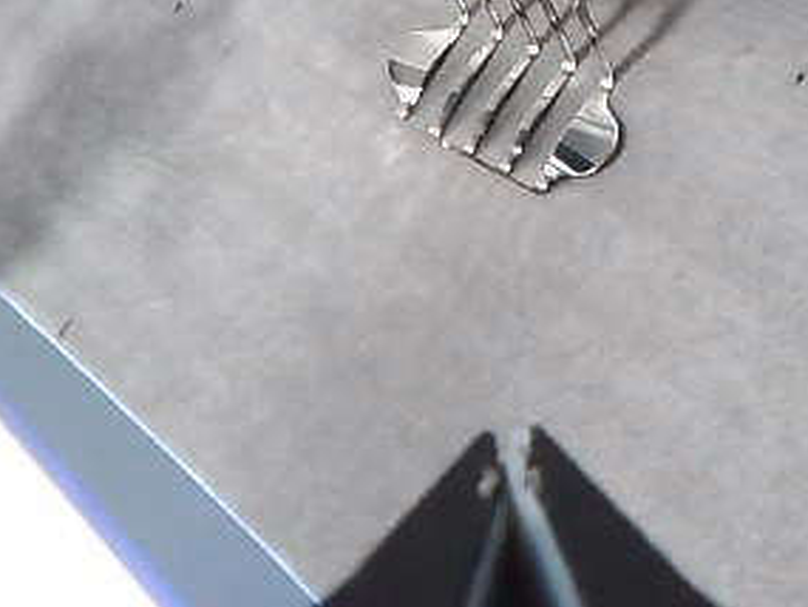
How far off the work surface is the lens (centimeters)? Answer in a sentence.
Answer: The lens's height over the work surface is 41.5 centimeters.
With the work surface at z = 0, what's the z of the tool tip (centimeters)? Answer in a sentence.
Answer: To bring its tips level with the work surface, the hand must descend 29.9 centimeters.
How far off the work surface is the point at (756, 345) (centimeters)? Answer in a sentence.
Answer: Relative to the work surface, the height of the point at (756, 345) is 0.0 centimeters.
